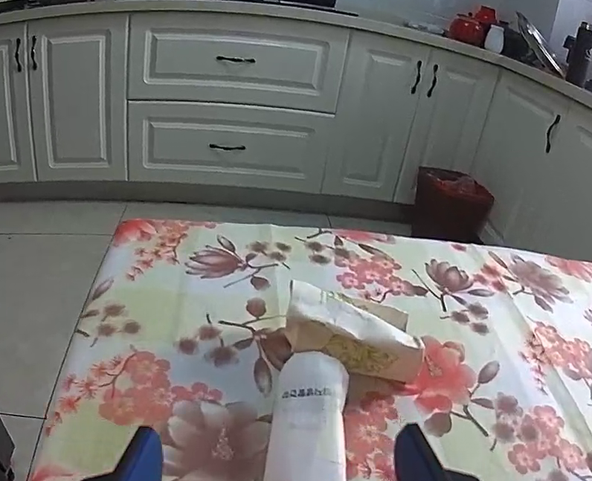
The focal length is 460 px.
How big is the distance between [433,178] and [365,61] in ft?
1.610

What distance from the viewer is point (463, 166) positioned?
1.767m

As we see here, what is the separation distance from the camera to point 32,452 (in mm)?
775

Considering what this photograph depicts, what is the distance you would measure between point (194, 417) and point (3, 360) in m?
1.015

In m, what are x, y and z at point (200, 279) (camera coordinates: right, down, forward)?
(-0.078, 0.031, 0.371)

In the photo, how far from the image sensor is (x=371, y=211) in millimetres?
1852

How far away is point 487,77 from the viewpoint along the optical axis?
5.166 ft

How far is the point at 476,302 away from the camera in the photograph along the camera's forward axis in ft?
1.316

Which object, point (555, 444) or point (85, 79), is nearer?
point (555, 444)

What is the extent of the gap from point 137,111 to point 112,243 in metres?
1.293

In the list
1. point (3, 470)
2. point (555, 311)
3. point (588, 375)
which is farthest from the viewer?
point (3, 470)

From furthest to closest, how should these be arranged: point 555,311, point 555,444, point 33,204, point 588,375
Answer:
point 33,204, point 555,311, point 588,375, point 555,444

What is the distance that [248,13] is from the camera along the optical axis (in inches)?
55.41

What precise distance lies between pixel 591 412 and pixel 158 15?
1.562 m

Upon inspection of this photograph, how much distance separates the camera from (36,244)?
4.678ft

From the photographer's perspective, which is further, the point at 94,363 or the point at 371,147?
the point at 371,147

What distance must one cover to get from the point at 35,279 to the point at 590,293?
142.0 cm

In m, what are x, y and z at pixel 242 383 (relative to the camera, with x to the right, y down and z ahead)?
(-0.034, 0.091, 0.282)

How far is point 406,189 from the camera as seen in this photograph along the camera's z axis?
1801mm

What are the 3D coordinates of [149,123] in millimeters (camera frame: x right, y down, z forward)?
(-515, -437, 1562)

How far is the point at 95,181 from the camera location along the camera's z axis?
1.657m

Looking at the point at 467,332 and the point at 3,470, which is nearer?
the point at 467,332

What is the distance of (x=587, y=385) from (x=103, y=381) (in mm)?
385
